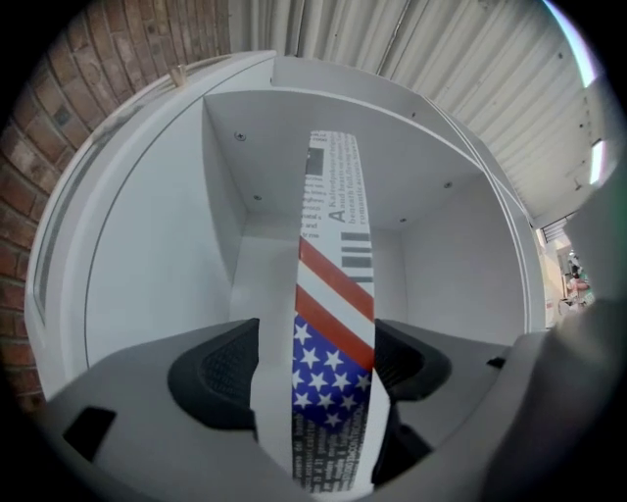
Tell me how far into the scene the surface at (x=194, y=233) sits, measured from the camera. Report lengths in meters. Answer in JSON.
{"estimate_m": 0.142}
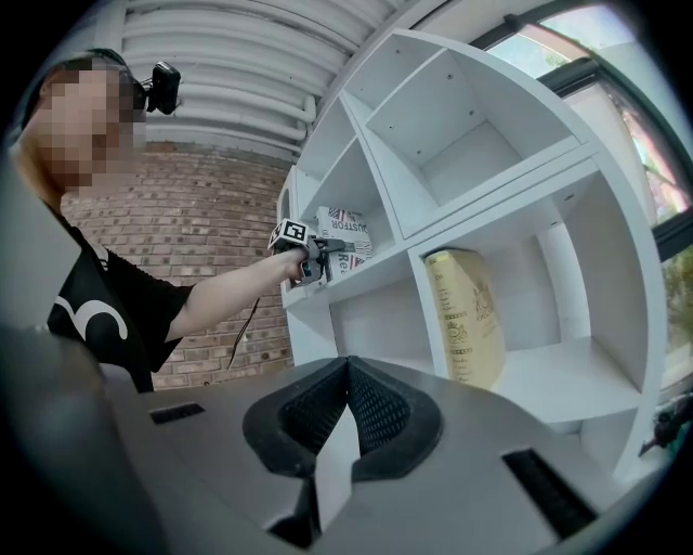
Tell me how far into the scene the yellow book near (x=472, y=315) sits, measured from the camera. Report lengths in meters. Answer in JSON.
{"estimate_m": 0.186}
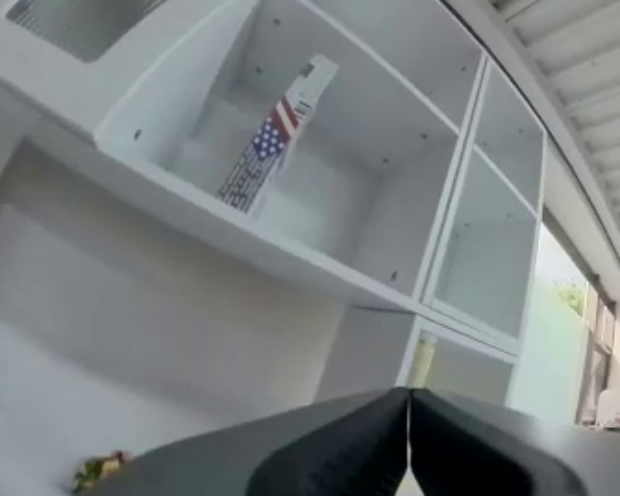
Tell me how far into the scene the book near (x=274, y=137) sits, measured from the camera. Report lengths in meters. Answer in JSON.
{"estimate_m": 0.318}
